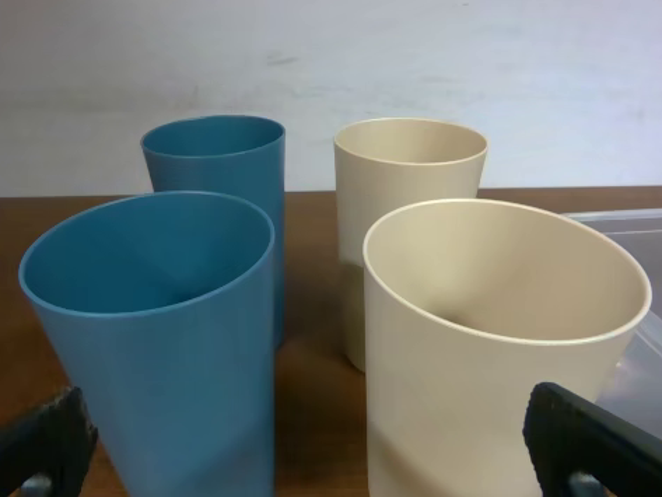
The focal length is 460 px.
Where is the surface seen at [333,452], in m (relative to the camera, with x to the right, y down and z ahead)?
(0.001, 0.124, 0.276)

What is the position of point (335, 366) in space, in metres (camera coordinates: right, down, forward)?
(0.003, 0.088, 0.340)

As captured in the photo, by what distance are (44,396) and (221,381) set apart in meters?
0.237

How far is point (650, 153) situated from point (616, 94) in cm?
10.3

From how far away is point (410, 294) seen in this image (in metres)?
0.205

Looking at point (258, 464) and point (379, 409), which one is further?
point (258, 464)

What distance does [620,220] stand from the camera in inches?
13.16

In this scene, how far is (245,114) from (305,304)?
0.291 meters

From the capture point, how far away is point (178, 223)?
19.8cm

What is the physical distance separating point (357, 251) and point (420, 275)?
0.077 m

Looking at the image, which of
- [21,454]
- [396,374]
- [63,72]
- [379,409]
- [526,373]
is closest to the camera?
[21,454]

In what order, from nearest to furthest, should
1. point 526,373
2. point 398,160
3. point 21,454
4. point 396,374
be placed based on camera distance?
point 21,454 → point 526,373 → point 396,374 → point 398,160

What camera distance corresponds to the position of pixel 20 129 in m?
0.575

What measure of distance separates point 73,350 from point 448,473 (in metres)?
0.126

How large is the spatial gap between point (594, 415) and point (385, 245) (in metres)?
0.106

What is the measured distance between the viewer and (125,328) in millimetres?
127

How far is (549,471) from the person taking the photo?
0.089 metres

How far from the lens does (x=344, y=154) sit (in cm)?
25.5

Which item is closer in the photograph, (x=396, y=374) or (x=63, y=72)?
(x=396, y=374)

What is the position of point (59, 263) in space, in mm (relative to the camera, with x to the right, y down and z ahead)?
(-101, 6, 165)

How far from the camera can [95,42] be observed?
52.7cm

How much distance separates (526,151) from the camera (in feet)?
2.002

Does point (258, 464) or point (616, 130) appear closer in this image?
point (258, 464)
